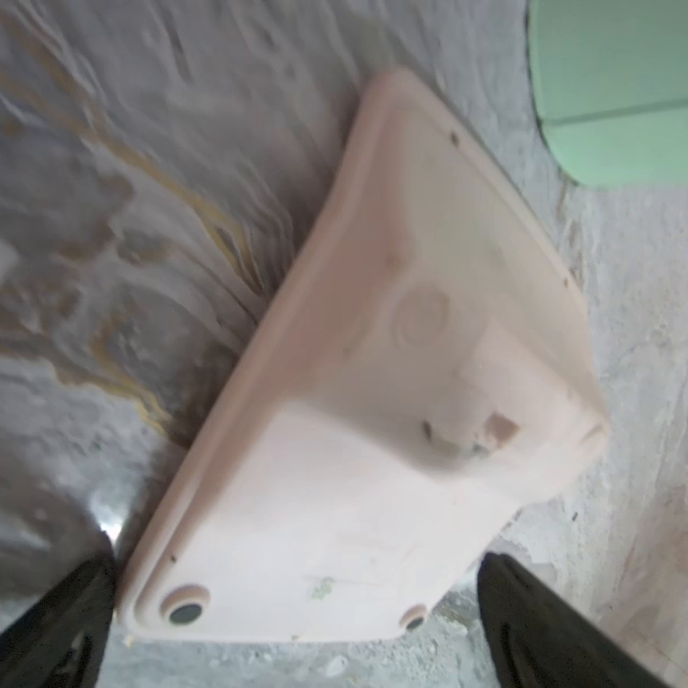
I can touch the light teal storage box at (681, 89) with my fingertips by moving 87 mm right, 98 mm up and 41 mm forward.
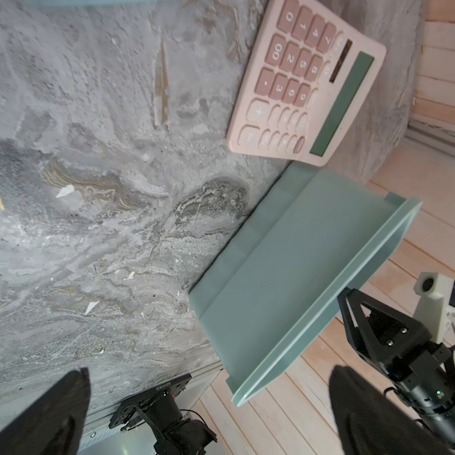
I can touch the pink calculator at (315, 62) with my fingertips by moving 94 mm right, 112 mm up and 202 mm forward.
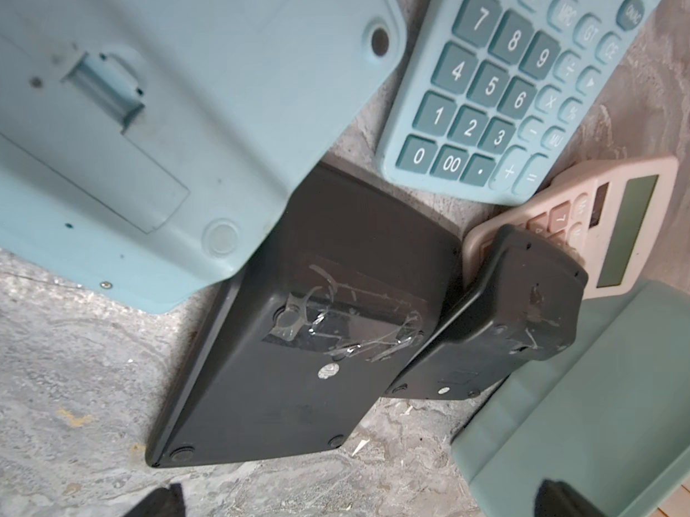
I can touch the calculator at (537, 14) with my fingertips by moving 72 mm right, 112 mm up and 118 mm forward.
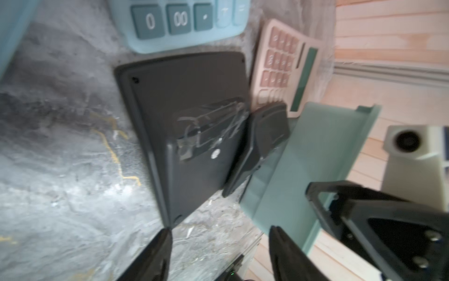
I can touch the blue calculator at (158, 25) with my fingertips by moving 37 mm left, 104 mm up and 50 mm forward.
